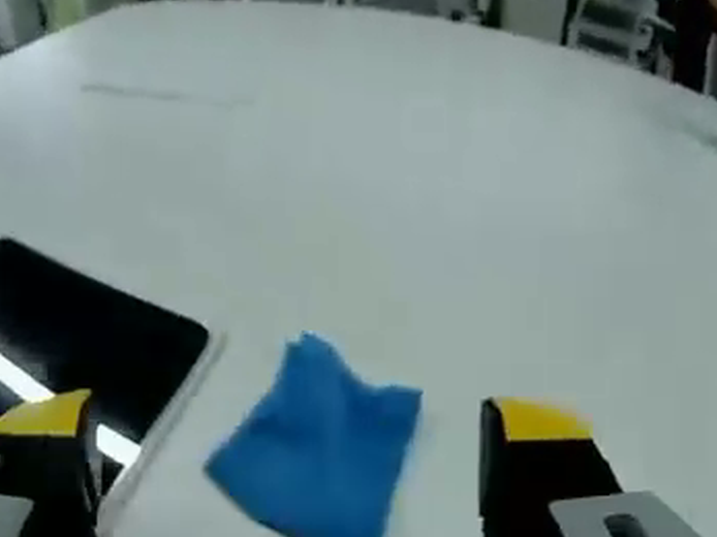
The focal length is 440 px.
How far is the spot at pixel (x=321, y=457) from where the picture was taken in centimeters?
19.4

How far is the spot at pixel (x=395, y=1) from where the picture was taken in centimeters?
151.1

How far is the spot at pixel (x=52, y=358) from where the picture was taken in centimeters?
21.5

How far is the spot at pixel (x=186, y=453) from where the picture was taken in centimeters?
19.9

How far is the spot at pixel (x=625, y=348) from where the picture was taken in centimeters?
27.3

